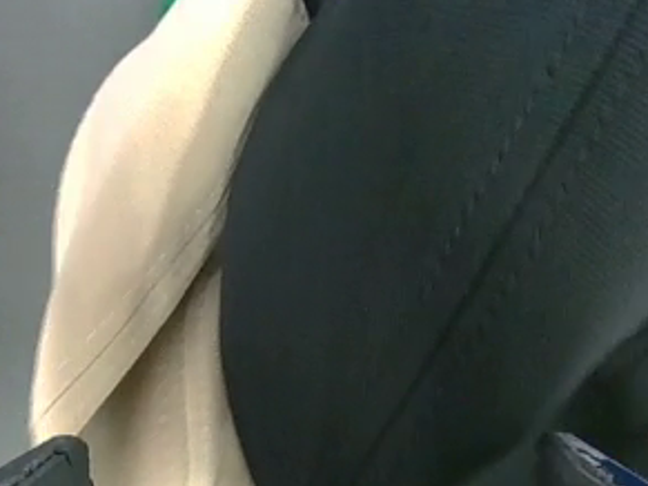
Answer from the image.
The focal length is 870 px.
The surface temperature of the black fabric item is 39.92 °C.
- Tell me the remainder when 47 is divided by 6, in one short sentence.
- The remainder when 47 is divided by 6 is 5.
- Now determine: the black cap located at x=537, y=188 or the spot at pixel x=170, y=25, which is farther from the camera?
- The spot at pixel x=170, y=25, it's more distant.
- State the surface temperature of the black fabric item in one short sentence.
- The surface temperature of the black fabric item is 39.92 °C.
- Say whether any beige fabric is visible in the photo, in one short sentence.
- Yes, there is beige fabric in view.
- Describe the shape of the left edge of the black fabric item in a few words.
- A smooth, outward-bulging curve
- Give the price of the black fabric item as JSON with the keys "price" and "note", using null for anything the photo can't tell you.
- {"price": null, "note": "The price can't be told from the photo."}
